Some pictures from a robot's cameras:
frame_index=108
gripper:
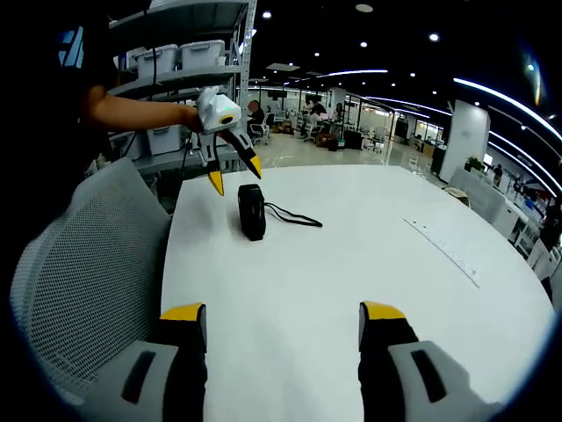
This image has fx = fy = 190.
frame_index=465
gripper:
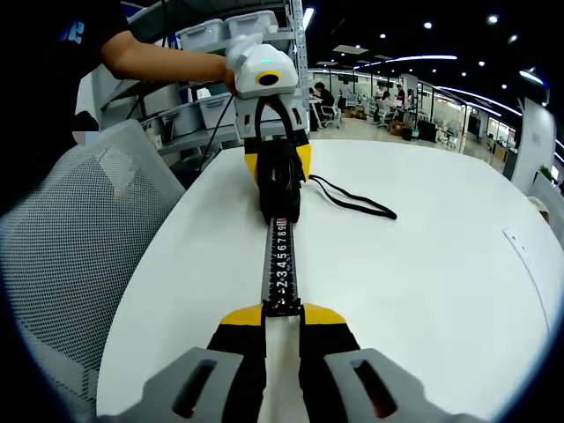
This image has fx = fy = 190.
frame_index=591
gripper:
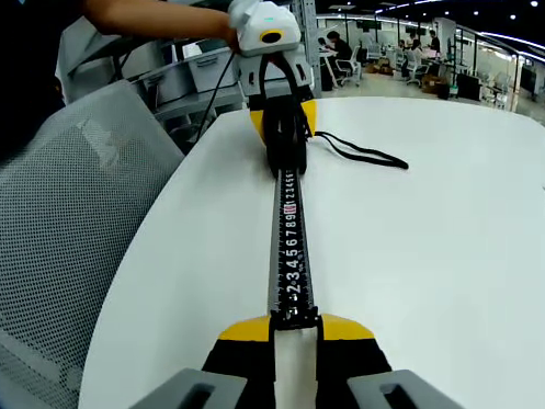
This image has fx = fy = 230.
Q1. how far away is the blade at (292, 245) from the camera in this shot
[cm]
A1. Around 16.9 cm.

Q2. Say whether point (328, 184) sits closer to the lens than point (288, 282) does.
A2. No.

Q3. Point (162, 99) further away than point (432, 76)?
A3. No.

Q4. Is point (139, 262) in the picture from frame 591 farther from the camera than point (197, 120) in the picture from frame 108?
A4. No.

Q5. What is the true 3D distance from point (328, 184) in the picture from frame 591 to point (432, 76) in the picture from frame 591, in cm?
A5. Around 490.6 cm.

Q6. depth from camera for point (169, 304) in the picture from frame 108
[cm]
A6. Around 21.0 cm.

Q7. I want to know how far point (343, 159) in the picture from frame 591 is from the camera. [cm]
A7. Around 28.5 cm.

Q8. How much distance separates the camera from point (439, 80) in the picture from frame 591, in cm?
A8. Around 311.6 cm.

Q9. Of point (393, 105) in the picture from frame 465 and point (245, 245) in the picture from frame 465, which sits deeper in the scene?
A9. Point (393, 105) in the picture from frame 465.

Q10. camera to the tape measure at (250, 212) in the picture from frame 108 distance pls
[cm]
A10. Around 32.8 cm.

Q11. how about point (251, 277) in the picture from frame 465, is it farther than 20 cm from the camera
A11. No.

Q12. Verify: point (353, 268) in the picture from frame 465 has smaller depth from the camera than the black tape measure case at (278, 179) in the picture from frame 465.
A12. Yes.

